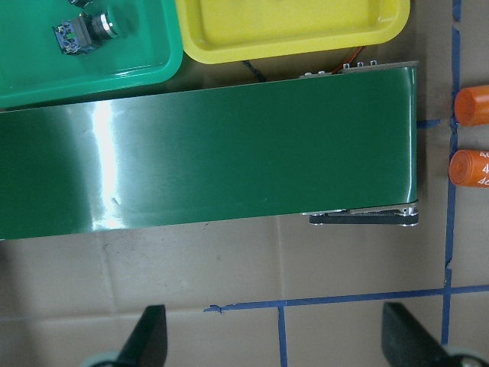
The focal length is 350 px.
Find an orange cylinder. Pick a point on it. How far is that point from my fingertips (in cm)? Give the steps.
Where the fingertips would meet: at (273, 314), depth ≈ 16.0 cm
Orange cylinder: at (472, 99), depth ≈ 41.4 cm
Ahead = object depth - fingertip depth = 41.4 - 16.0 = 25.4 cm
Right of the fingertips ≈ 25.2 cm
Down from the fingertips ≈ -15.6 cm
Straight-line distance = sqrt(ahead^2 + right^2 + down^2) = sqrt(25.4^2 + 25.2^2 + (-15.6)^2) = 39.0 cm
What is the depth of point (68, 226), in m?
0.42
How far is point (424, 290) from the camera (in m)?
0.51
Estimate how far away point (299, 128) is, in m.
0.39
